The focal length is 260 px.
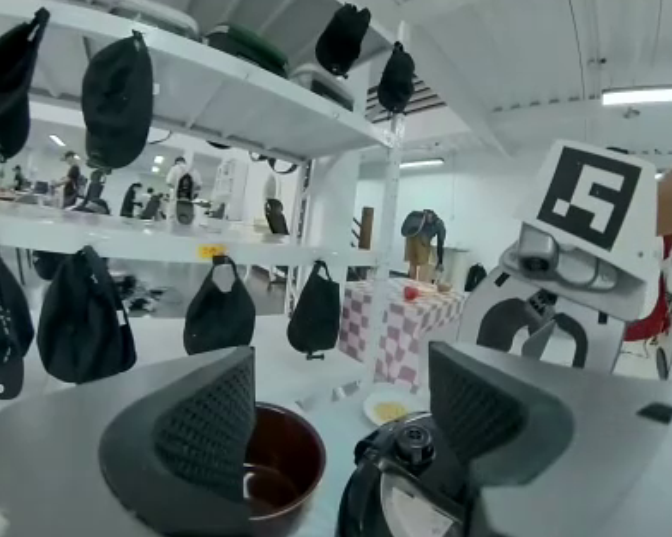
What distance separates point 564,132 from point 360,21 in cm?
404.6

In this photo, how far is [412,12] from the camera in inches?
52.44

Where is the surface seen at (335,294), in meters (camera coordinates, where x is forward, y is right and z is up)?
(0.693, -0.002, -0.069)

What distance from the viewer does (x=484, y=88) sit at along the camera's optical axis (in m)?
2.285

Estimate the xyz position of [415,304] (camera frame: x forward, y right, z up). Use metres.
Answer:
(1.321, 0.409, -0.193)

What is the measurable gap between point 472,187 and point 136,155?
185.76 inches

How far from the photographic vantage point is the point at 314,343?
0.706 m

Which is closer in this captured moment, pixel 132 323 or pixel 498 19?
pixel 132 323

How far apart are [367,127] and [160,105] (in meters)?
0.736

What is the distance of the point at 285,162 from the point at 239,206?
3.706 metres

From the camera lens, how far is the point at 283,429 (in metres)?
0.416

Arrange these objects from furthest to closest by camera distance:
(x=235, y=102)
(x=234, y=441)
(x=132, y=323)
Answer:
(x=132, y=323) → (x=235, y=102) → (x=234, y=441)

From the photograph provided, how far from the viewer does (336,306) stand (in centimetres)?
70.2

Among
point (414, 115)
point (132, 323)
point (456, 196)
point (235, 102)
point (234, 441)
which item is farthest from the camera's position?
point (456, 196)

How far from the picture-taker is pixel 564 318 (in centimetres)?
14.2

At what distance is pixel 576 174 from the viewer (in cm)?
11.4

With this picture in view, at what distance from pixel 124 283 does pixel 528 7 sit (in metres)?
4.076

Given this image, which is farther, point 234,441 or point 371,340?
point 371,340

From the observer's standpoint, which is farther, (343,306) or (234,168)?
(234,168)

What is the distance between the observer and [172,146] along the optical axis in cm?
448.4

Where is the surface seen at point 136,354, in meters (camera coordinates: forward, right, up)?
(0.457, -0.402, -0.189)

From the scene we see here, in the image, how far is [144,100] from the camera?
33.3 cm

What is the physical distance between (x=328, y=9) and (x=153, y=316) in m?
2.212
